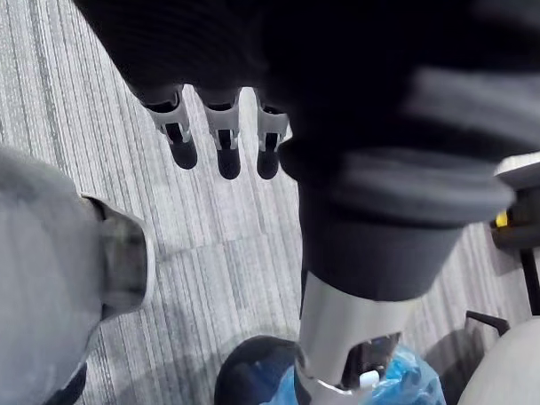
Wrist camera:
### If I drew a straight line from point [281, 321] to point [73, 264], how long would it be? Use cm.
40.7

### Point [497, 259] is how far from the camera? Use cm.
101.5

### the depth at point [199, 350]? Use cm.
40.2

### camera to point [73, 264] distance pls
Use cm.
13.3

